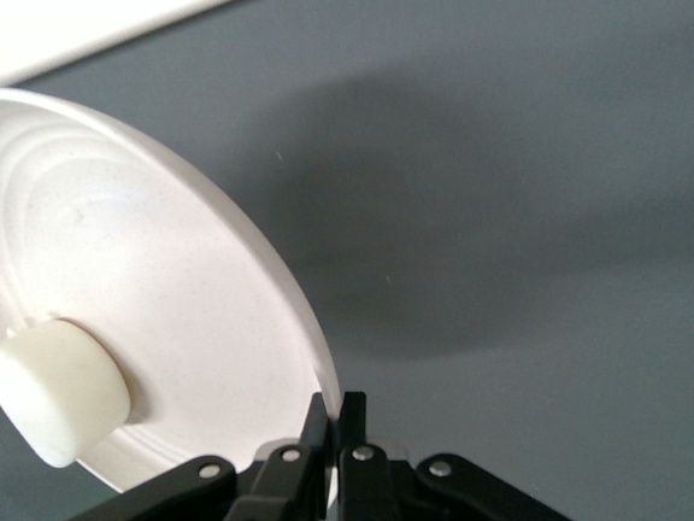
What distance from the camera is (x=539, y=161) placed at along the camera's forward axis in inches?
10.73

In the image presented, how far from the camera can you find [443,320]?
1.106 feet

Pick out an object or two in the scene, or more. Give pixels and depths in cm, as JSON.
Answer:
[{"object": "plate", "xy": [152, 238], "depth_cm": 15.9}, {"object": "bun", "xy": [57, 391], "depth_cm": 17.8}]

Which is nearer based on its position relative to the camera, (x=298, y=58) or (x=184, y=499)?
(x=184, y=499)

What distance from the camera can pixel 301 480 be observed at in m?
0.108

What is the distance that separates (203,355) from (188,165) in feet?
0.264

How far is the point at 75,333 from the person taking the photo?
0.630 feet

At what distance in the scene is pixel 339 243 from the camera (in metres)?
0.321

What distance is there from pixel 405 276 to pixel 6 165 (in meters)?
0.231

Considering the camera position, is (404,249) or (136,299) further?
(404,249)

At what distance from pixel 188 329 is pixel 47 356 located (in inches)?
2.28

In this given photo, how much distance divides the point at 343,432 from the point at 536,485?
1.156 ft

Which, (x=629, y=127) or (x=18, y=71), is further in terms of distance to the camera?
(x=18, y=71)

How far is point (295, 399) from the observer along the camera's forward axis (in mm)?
168

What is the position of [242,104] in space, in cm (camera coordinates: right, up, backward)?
(-6.3, 9.5, -28.6)

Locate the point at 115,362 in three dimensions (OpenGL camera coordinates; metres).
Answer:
(-0.099, -0.043, -0.200)

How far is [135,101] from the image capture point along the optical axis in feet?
0.973

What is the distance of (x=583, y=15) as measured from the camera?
23.4 centimetres
